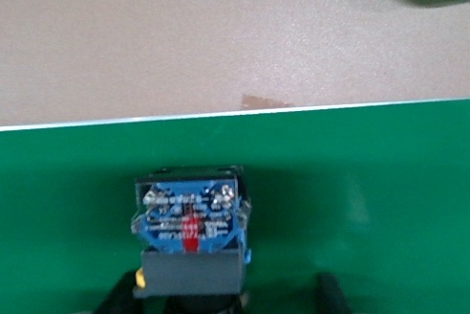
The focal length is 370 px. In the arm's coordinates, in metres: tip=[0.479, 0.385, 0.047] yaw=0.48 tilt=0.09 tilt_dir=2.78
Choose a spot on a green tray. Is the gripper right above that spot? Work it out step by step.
Green tray: at (428, 203)
Spot straight below the gripper: (233, 289)
Offset right in the image: about 0.078 m
Offset up in the image: about 0.041 m
Image right, in the arm's axes = (cos(yaw), sin(yaw)) = (cos(0.48), sin(0.48)) = (0.887, 0.462)
Image up, in the arm's axes = (-sin(yaw), cos(yaw)) = (-0.462, 0.887)
Move = offset right * image right + offset up * image up = 0.078 * (0.887, 0.462) + 0.041 * (-0.462, 0.887) = (0.050, 0.072) m
New position = tip + move = (0.479, 0.385) + (0.050, 0.072) = (0.529, 0.457) m
Distance to move = sqrt(0.050^2 + 0.072^2) = 0.088 m
Lined up (within 0.02 m)? 0.088 >= 0.02, so no
